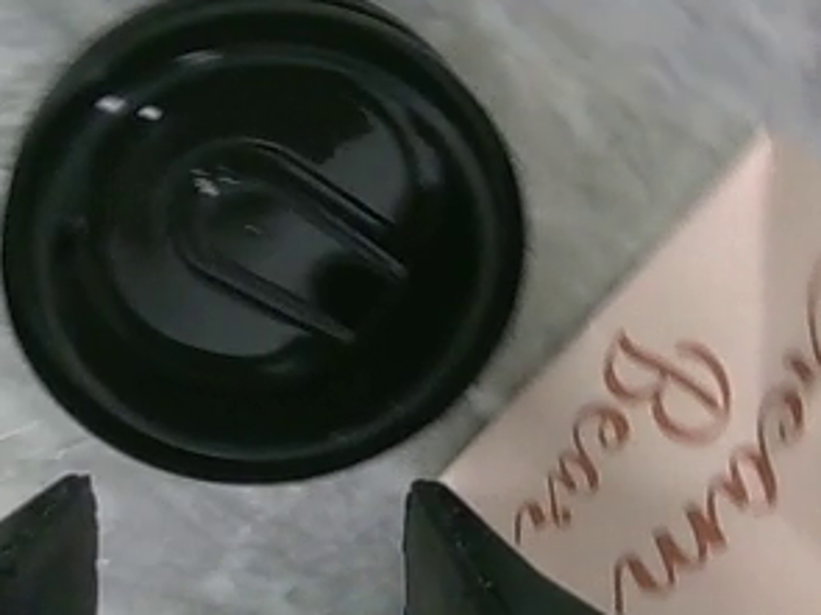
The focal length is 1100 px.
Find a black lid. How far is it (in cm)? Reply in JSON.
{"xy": [262, 237], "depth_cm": 20.3}
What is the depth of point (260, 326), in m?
0.212
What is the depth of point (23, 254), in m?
0.183
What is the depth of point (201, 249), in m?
0.203
